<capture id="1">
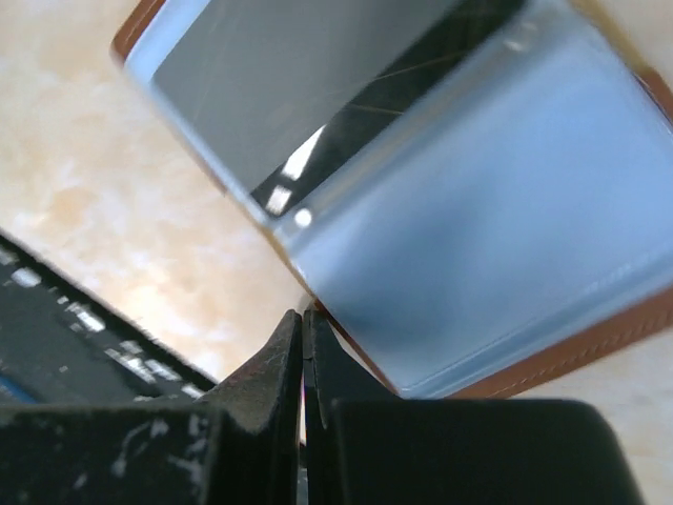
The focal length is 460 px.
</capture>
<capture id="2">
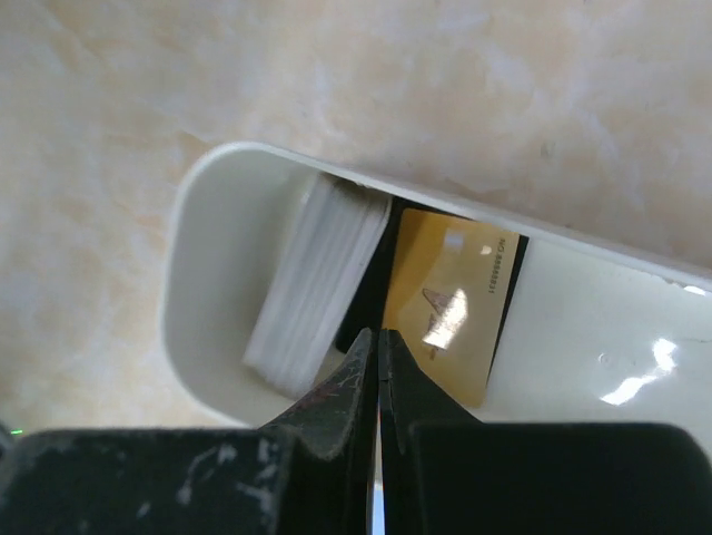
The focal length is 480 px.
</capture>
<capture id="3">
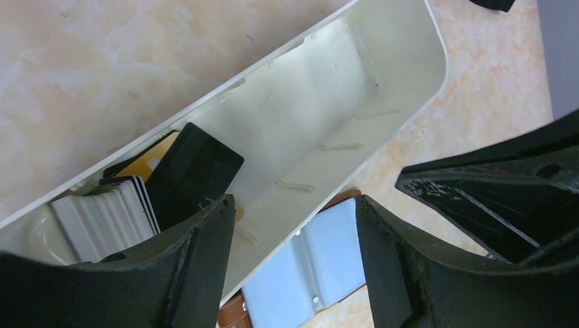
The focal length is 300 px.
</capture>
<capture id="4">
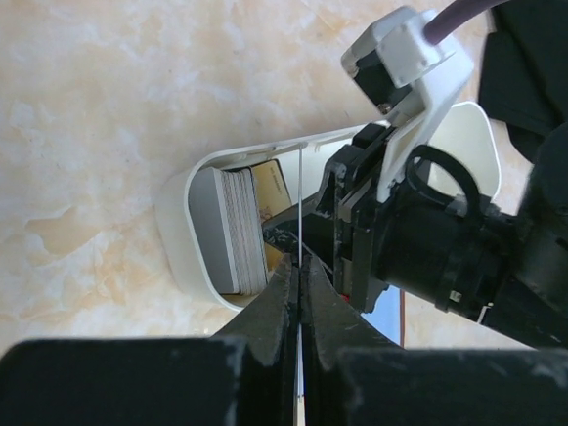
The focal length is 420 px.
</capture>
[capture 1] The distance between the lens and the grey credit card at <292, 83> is 12 centimeters.
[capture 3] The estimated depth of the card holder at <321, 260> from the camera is 28 centimeters.
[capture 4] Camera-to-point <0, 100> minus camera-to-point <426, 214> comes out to 7 centimeters.
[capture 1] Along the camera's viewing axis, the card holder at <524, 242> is 12 centimeters out.
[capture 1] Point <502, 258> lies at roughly 12 centimeters from the camera.
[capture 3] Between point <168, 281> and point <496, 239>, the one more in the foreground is point <168, 281>.
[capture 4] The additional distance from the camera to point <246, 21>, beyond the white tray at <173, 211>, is 10 centimeters.
